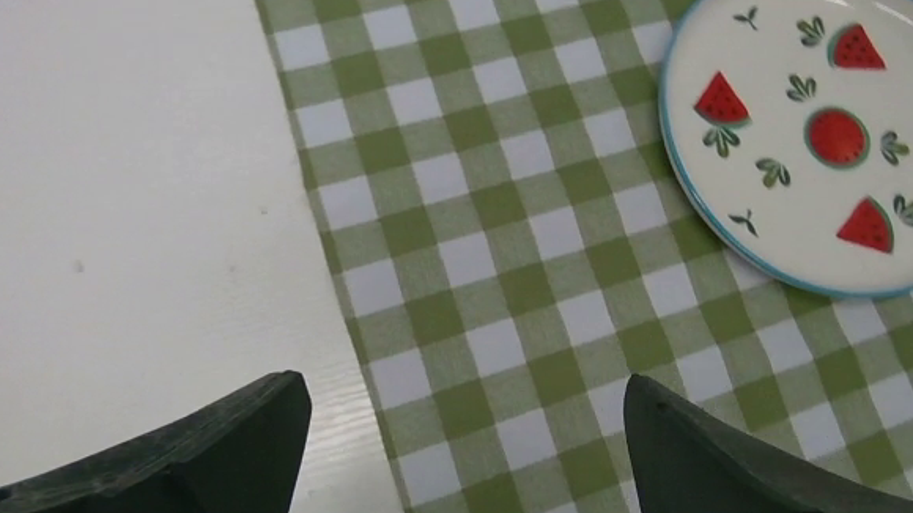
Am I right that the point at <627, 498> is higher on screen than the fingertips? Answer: No.
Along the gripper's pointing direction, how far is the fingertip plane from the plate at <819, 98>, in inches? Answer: 9.7 inches or so.
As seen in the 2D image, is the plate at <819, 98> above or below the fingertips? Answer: The plate at <819, 98> appears above the fingertips in the 2D image.
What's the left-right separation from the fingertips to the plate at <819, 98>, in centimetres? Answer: Best guess: 20.0 centimetres to the right.
